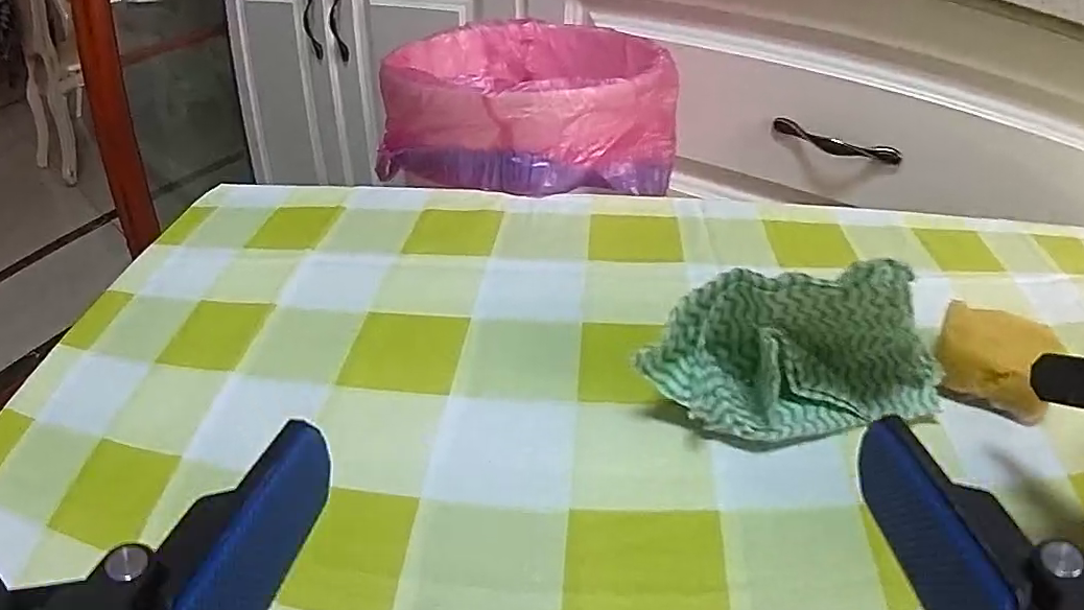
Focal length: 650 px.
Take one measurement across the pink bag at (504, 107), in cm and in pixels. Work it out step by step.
Physical size: about 22.7 cm
Edge pixels: (381, 103), (677, 113)
Size in the image = sqrt((677 - 381)^2 + (113 - 103)^2) = 296 px
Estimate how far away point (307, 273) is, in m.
0.353
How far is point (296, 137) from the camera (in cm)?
108.2
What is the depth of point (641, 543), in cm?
21.3
